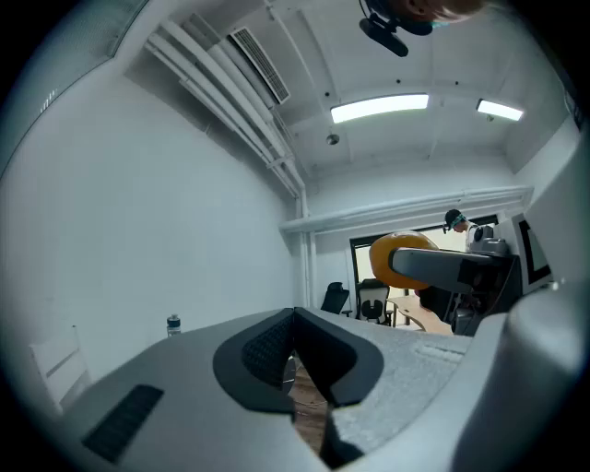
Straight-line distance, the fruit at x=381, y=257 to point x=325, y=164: 3.07 m.
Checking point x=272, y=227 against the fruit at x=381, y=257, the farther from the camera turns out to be point x=272, y=227.
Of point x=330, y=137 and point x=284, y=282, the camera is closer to point x=330, y=137.
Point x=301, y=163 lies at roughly 2.37 m from the camera.
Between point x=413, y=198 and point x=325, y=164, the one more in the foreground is point x=413, y=198.
